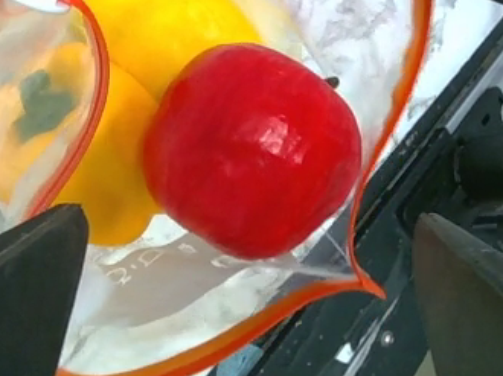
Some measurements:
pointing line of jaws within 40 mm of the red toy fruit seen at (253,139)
Yep
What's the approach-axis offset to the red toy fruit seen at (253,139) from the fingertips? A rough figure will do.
~2 in
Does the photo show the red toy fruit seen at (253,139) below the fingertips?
Nope
